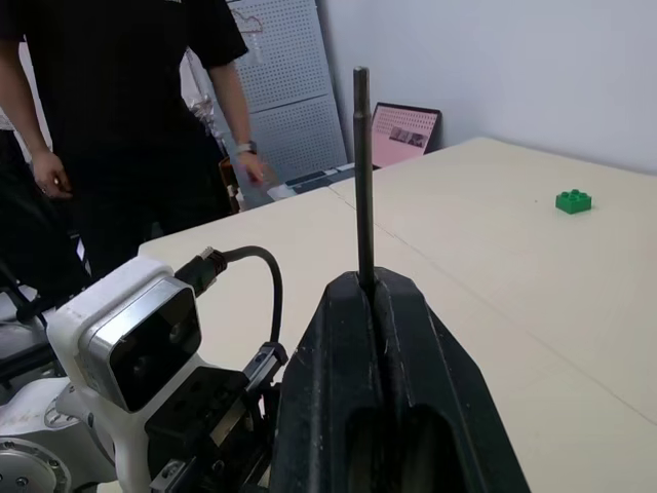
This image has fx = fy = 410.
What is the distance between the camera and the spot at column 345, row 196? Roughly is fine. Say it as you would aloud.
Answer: Seventy-five centimetres.
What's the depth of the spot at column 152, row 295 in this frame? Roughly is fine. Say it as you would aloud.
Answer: Fourteen centimetres.
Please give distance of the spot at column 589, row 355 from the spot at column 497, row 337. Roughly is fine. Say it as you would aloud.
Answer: Seven centimetres.
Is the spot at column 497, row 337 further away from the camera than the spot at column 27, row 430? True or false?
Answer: True.
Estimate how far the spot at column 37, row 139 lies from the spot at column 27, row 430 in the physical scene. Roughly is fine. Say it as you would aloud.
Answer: Eighty-seven centimetres.
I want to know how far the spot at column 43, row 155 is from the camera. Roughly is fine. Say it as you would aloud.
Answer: Eighty-six centimetres.
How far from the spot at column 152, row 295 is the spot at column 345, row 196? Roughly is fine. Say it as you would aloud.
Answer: Sixty-two centimetres.
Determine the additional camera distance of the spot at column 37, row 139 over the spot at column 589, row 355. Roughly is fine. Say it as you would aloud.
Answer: Fifty-three centimetres.
